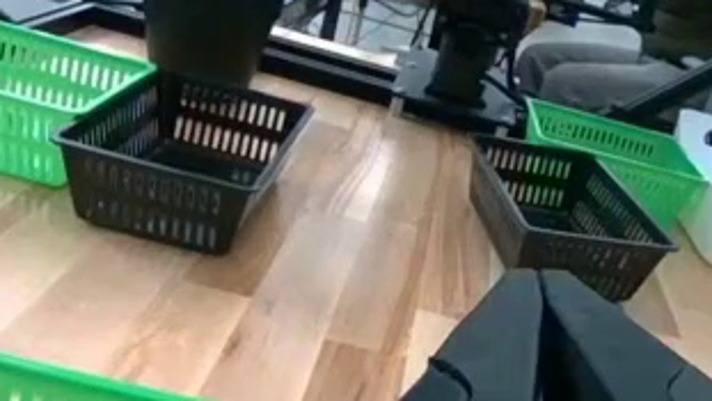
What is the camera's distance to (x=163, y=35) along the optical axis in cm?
63.7

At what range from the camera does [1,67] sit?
1.835ft

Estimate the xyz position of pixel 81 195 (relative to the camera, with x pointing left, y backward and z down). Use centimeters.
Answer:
(15.0, -44.4, -0.3)

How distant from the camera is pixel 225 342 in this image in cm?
38.0

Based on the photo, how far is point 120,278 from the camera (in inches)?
16.28

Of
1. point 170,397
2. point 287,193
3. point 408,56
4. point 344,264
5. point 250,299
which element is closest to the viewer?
point 170,397

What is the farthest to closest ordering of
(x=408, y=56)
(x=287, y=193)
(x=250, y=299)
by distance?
(x=408, y=56)
(x=287, y=193)
(x=250, y=299)

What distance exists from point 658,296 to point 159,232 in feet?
1.11

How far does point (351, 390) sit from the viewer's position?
366mm

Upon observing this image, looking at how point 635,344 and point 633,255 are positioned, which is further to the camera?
point 633,255

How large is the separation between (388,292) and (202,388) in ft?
0.45

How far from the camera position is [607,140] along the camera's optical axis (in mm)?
685

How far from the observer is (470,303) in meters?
0.46

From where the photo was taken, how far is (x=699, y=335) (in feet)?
1.55

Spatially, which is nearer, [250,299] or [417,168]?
[250,299]

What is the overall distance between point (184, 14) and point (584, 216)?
35.9 cm

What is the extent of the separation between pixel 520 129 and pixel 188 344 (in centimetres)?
45.3

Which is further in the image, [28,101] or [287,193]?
[287,193]

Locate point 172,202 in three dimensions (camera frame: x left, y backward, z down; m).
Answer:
(0.099, -0.435, 0.001)

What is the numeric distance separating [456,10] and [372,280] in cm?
34.5

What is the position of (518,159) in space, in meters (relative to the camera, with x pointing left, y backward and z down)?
(-0.131, -0.582, -0.033)

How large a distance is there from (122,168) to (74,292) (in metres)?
0.07

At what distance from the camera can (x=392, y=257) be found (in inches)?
19.27
